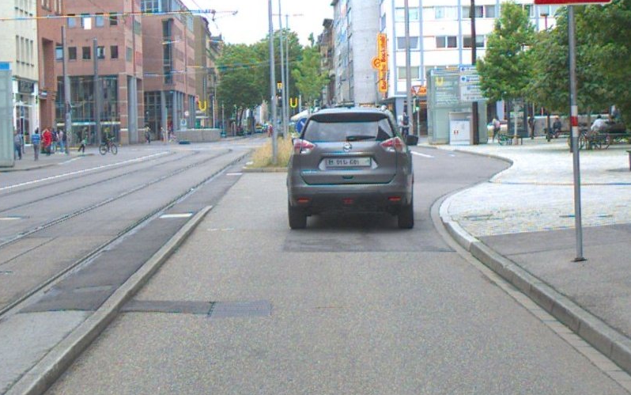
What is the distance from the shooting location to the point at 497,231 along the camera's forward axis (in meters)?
16.5

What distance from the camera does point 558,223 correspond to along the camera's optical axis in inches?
664

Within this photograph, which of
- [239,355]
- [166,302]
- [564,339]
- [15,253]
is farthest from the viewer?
[15,253]

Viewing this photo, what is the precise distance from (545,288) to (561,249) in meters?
2.39

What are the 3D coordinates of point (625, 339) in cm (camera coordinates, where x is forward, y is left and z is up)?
(852, -206, -90)

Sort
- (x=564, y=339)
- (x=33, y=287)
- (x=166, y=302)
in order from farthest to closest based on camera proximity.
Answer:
(x=33, y=287) > (x=166, y=302) > (x=564, y=339)

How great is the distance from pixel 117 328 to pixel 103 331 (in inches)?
10.0

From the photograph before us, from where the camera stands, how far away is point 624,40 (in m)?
32.2

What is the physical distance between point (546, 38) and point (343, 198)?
125 ft

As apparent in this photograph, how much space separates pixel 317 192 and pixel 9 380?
33.4 ft

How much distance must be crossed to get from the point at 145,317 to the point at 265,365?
7.58 feet

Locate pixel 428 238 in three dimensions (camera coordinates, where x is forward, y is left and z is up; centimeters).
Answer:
(1697, -149, -52)

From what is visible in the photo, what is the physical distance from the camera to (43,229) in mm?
19283

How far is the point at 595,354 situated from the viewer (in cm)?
875

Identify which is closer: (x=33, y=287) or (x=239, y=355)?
(x=239, y=355)

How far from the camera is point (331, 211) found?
17.7 meters

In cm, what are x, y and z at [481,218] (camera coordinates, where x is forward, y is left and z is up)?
(1912, -248, -30)

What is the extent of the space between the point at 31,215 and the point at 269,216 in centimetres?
435

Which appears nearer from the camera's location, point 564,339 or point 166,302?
point 564,339

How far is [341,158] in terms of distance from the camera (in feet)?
56.9

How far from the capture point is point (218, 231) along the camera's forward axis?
18353mm

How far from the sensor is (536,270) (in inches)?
490

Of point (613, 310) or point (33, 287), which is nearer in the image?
point (613, 310)
